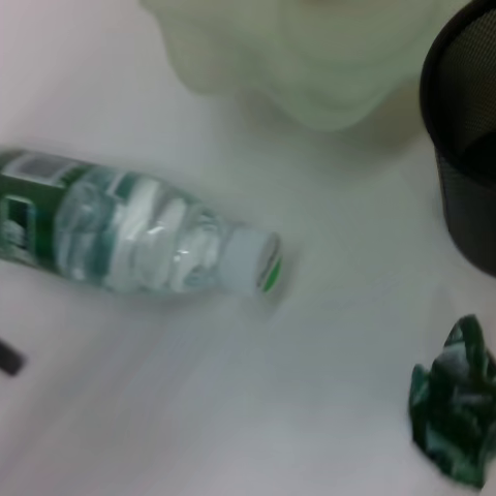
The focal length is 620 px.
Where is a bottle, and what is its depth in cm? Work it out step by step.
Pixel: (125, 236)
Endpoints: (107, 289), (134, 172)
Apparent span = √((134 − 107)² + (289 − 172)²) = 120 px
Actual span ≈ 5.6 cm
Depth = focal length × actual span ÷ apparent span = 620 × 5.6 ÷ 120 = 28.9 cm
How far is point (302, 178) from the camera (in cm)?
32.8
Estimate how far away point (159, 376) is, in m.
0.310
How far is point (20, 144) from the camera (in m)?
0.386
